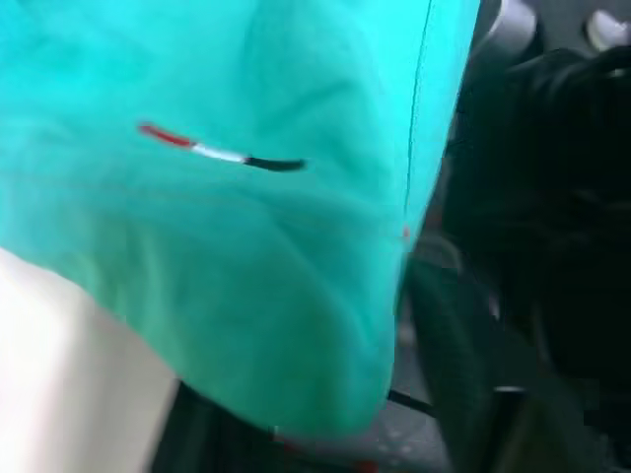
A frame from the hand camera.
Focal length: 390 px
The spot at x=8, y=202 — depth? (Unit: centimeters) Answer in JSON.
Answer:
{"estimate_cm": 12.1}
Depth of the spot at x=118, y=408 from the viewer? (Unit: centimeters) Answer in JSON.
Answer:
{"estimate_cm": 12.8}
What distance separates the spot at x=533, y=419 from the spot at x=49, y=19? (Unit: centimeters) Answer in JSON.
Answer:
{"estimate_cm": 19.1}
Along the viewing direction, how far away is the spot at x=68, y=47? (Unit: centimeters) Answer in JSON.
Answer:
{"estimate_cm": 14.0}
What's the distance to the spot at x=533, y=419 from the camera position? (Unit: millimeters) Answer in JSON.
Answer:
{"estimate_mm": 70}
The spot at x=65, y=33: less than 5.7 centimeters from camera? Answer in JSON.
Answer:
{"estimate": false}
